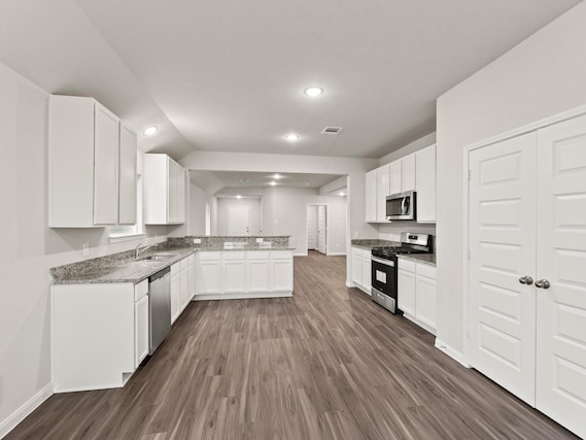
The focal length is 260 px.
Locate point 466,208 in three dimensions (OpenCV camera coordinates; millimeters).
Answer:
(1614, -107, 2446)

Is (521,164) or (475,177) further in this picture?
(475,177)

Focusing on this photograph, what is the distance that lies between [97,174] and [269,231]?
26.4ft

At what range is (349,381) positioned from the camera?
2238 millimetres

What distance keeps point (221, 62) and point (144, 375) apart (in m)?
2.80

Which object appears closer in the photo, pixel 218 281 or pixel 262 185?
pixel 218 281

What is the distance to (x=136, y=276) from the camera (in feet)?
7.69

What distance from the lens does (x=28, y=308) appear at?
74.1 inches

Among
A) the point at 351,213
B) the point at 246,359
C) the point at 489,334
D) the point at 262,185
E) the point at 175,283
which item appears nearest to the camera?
the point at 489,334

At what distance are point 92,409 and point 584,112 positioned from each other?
3812 millimetres

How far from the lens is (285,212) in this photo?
10081 mm

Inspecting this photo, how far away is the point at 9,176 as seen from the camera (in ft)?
5.79

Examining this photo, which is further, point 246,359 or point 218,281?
point 218,281

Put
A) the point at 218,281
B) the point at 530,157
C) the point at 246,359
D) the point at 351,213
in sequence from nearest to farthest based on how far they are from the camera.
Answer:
the point at 530,157 < the point at 246,359 < the point at 218,281 < the point at 351,213

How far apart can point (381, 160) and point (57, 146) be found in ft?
16.6

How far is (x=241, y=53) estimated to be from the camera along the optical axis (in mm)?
2125

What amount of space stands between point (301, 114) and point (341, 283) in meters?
3.80

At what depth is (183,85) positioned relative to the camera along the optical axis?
262 cm

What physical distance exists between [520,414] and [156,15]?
12.0 ft

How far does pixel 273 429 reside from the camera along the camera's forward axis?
5.64 feet

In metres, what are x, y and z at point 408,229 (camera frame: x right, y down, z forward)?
(1.99, 0.16, 4.53)

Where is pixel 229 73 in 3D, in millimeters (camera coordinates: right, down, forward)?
(-582, -1338, 2422)

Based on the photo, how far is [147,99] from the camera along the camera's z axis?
2.81 meters
